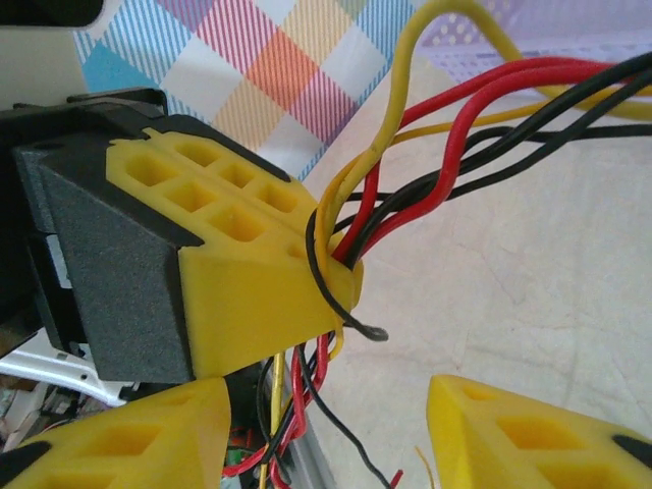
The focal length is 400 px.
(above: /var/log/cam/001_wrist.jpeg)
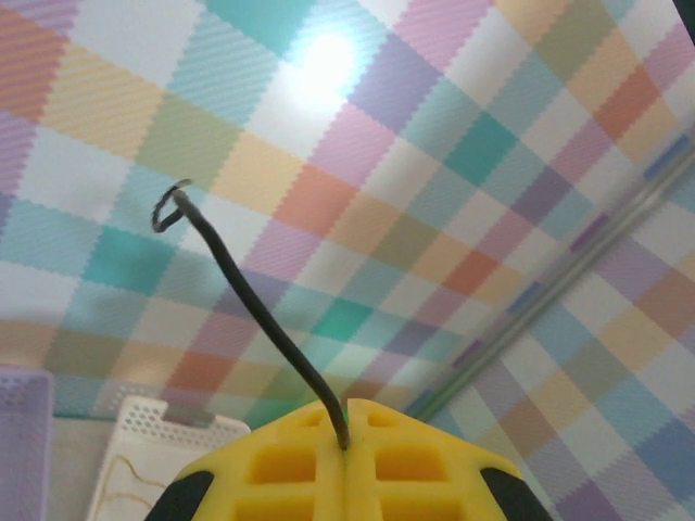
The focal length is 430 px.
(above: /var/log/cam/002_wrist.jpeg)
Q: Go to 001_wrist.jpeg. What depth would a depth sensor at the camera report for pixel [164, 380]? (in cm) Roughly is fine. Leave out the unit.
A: 9
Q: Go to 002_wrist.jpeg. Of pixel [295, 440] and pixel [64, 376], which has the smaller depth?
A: pixel [295, 440]
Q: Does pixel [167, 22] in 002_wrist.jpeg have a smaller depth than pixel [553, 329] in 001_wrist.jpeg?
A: No
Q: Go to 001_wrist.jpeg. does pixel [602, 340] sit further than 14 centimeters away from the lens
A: Yes
